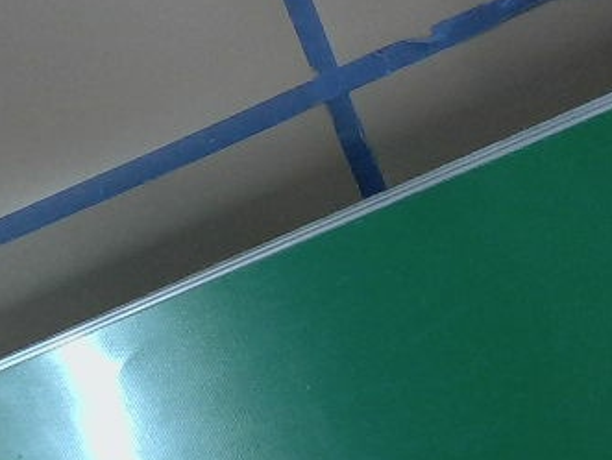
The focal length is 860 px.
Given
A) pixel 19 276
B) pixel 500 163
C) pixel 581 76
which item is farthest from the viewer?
pixel 19 276

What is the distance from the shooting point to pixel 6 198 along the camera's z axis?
0.347 metres

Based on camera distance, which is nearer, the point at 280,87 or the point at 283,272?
the point at 283,272

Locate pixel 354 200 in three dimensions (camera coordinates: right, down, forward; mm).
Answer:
(19, -11, 340)

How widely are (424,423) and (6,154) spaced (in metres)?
0.195

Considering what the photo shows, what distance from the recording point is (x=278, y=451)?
28.3 cm

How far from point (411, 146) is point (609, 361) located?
112mm

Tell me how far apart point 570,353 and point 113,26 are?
0.206 meters

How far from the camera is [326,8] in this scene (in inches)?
13.03

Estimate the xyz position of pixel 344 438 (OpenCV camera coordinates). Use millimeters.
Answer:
(13, 69, 281)

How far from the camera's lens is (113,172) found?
0.344 metres

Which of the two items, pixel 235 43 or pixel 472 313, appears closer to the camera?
pixel 472 313

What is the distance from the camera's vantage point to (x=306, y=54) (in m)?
0.333

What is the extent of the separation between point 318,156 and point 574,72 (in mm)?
100

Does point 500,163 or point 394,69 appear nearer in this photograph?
point 500,163

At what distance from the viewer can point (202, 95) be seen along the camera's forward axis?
0.338 metres

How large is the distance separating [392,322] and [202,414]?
7.1 centimetres

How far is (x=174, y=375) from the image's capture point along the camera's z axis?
28.2cm

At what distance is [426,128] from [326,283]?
3.61 inches

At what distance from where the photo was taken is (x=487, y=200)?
26.9cm

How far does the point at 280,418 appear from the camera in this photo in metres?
0.282

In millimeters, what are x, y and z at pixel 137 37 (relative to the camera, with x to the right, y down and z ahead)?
(-64, -73, 336)

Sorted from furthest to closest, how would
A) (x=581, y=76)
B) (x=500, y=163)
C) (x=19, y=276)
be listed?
(x=19, y=276) > (x=581, y=76) > (x=500, y=163)
